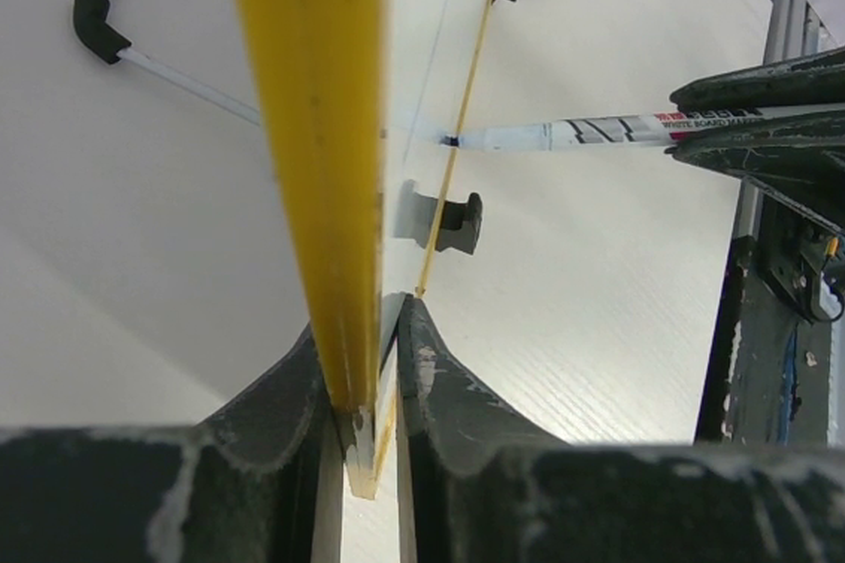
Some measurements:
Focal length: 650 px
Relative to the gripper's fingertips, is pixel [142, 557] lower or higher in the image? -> lower
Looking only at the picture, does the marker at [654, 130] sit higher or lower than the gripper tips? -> higher
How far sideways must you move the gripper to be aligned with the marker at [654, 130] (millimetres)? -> 85 right
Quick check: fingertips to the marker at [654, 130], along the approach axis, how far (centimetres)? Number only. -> 6.3
